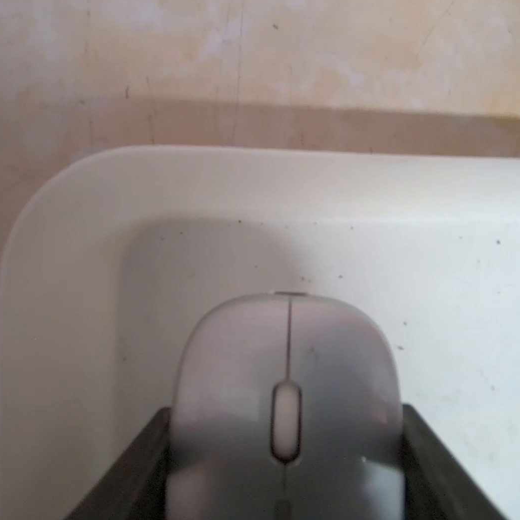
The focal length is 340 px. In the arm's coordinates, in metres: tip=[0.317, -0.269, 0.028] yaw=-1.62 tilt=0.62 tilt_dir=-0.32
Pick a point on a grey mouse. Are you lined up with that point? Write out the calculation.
Grey mouse: at (287, 409)
Spot straight below the gripper: (279, 426)
Offset right in the image ≈ -0.001 m
Offset up in the image ≈ 0.009 m
Image right, in the arm's axes = (cos(yaw), sin(yaw)) = (cos(-1.62), sin(-1.62)) = (-0.049, -0.999)
Image up, in the arm's axes = (-sin(yaw), cos(yaw)) = (0.999, -0.049)
Move = offset right × image right + offset up × image up = -0.001 × (-0.049, -0.999) + 0.009 × (0.999, -0.049) = (0.009, 0.001) m
Goal = tip + move = (0.317, -0.269) + (0.009, 0.001) = (0.326, -0.268) m
Length of the move = √(0.009² + 0.001²) = 0.009 m
Lined up (within 0.02 m)? 0.009 < 0.02, so yes
